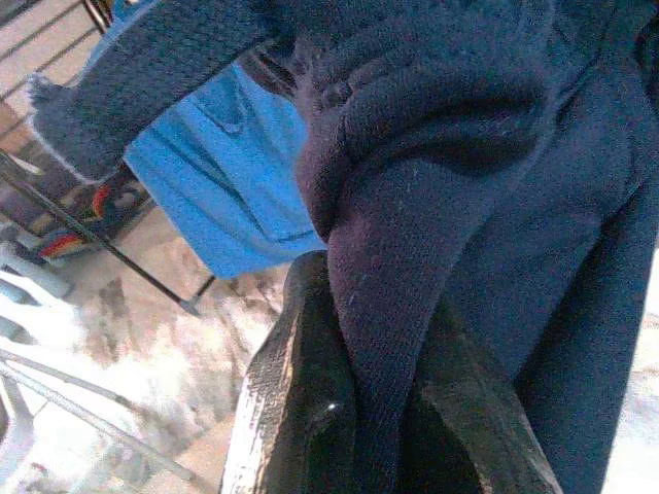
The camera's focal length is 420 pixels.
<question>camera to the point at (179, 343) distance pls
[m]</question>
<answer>1.162m.</answer>
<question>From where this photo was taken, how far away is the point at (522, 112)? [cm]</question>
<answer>6.6cm.</answer>
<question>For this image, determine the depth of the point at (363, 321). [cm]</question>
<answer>6.2cm.</answer>
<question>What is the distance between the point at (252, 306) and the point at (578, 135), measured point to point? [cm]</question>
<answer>108.4cm.</answer>
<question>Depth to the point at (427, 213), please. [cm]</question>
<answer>6.3cm.</answer>
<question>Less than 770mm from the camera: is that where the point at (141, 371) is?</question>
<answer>No.</answer>
